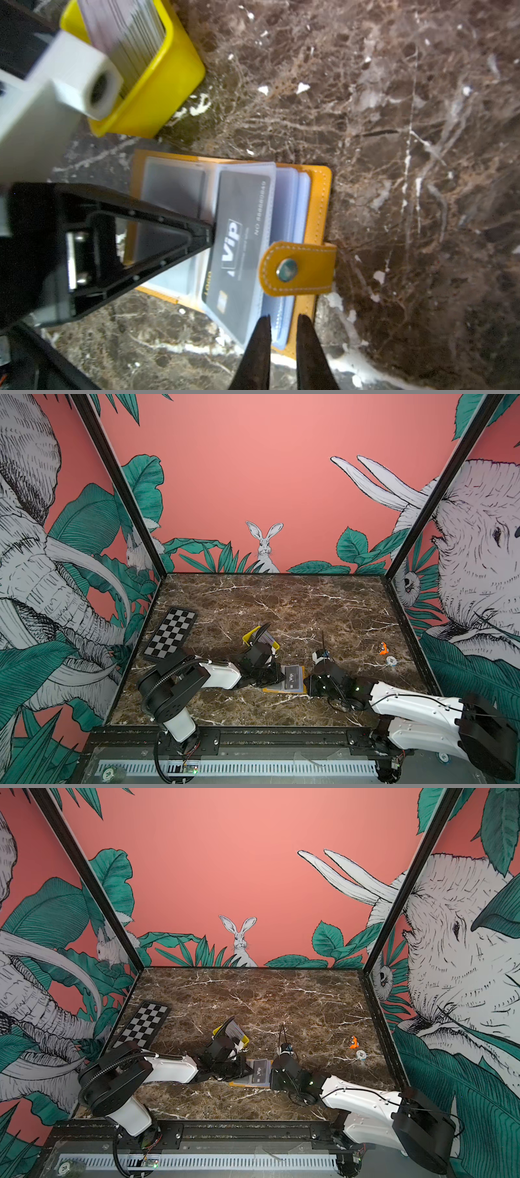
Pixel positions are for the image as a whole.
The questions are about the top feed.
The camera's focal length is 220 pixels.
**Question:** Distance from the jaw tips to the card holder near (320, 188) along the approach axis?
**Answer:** approximately 5.3 cm

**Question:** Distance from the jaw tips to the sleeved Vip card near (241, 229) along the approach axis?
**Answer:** approximately 5.0 cm

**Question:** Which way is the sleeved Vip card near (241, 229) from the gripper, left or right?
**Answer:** left

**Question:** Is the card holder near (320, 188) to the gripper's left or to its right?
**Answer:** right

